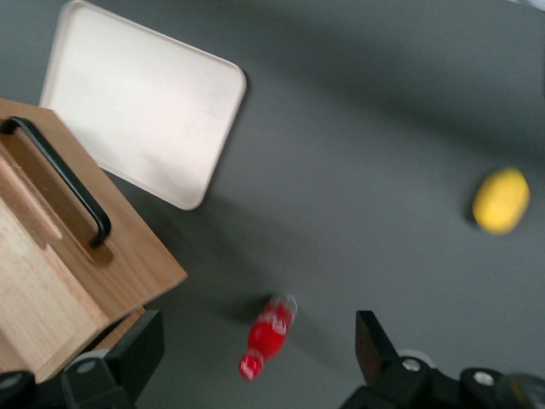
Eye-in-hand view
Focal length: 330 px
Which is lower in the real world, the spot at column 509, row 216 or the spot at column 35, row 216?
the spot at column 509, row 216
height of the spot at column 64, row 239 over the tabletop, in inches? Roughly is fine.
12 in
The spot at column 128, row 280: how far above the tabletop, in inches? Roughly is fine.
10 in
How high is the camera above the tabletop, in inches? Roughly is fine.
22 in
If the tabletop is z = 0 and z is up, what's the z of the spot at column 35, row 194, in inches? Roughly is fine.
11 in
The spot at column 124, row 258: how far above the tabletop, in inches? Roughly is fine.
10 in
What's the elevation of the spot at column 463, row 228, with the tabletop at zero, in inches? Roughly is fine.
0 in
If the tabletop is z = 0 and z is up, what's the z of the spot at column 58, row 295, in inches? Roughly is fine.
10 in
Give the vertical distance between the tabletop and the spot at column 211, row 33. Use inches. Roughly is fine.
0 in
